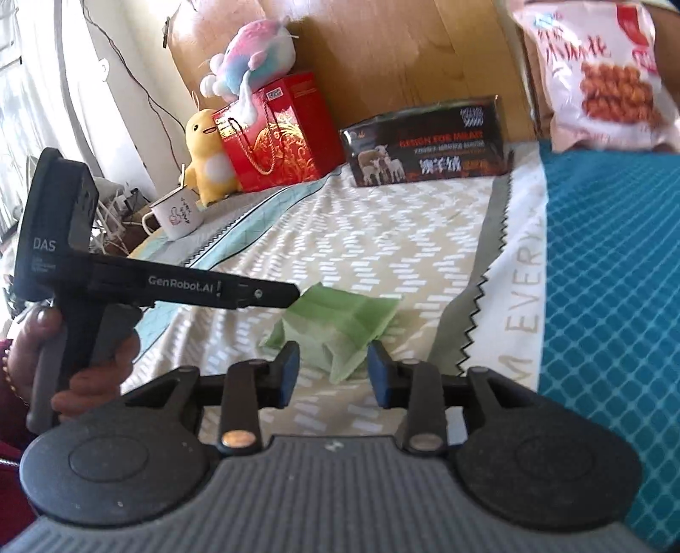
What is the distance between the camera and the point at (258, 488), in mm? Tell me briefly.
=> The point at (258, 488) is at a depth of 43 mm.
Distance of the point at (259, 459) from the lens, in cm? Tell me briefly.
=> The z-distance from the camera to the point at (259, 459) is 5.0 cm.
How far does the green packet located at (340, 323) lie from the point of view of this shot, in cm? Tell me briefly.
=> In camera coordinates, the green packet located at (340, 323) has a depth of 17.0 cm.
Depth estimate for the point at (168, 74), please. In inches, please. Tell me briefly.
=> The camera is separated from the point at (168, 74) by 27.5 in.
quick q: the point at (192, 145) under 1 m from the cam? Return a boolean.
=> true
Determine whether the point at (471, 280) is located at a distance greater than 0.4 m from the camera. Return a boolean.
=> false
